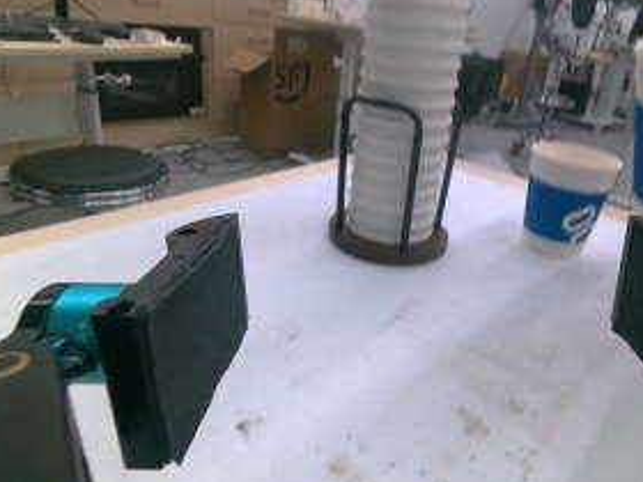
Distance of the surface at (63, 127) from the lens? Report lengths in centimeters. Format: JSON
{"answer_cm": 195.0}

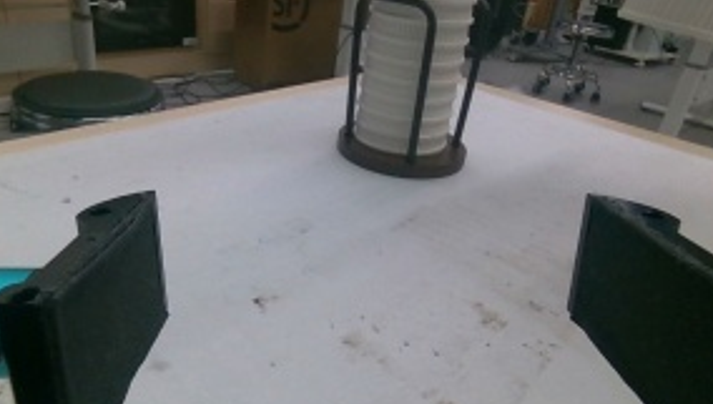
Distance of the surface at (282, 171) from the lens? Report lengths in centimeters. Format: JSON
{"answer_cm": 40.8}

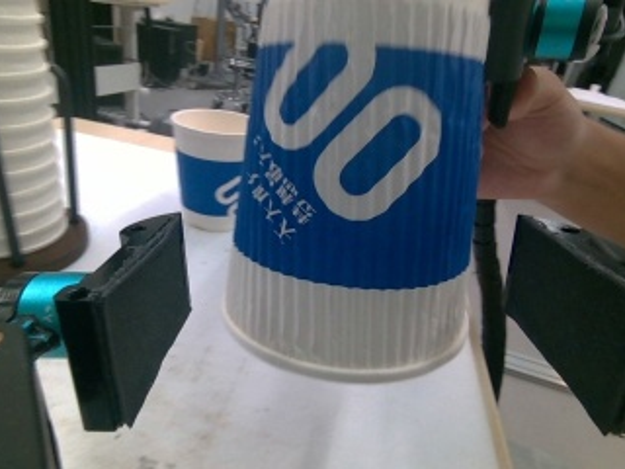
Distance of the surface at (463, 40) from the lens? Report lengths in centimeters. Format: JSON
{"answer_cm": 9.1}

